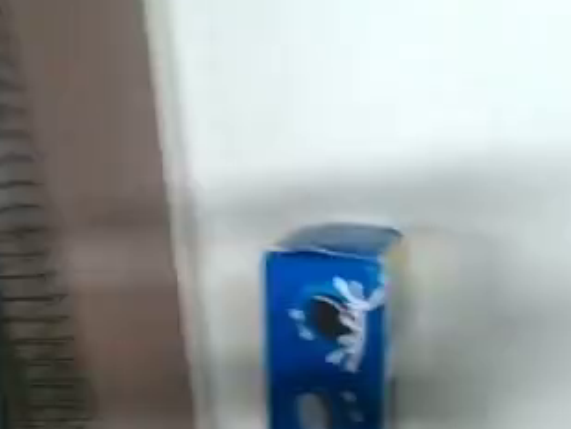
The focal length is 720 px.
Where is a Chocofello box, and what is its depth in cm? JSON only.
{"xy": [329, 283], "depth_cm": 30.3}
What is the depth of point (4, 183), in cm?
40.7
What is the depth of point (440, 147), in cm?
34.0
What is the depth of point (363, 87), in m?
0.342
